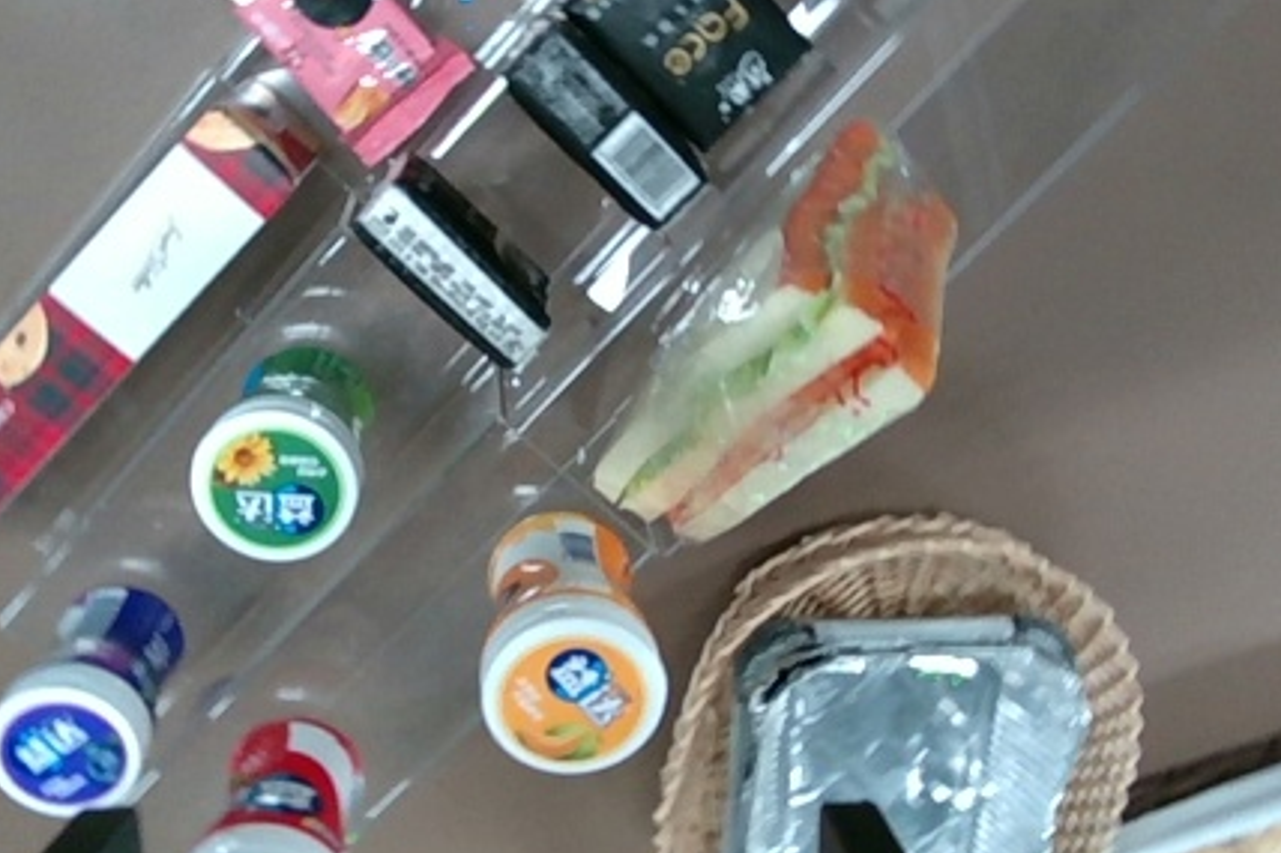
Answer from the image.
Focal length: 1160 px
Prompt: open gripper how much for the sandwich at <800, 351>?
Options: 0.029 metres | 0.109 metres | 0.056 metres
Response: 0.056 metres

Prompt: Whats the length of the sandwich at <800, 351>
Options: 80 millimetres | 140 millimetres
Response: 140 millimetres

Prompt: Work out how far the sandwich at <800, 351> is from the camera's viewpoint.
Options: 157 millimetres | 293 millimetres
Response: 293 millimetres

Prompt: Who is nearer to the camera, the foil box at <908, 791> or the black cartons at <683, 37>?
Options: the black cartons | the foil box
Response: the black cartons

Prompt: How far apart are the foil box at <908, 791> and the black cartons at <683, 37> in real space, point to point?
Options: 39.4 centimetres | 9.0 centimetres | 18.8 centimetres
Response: 39.4 centimetres

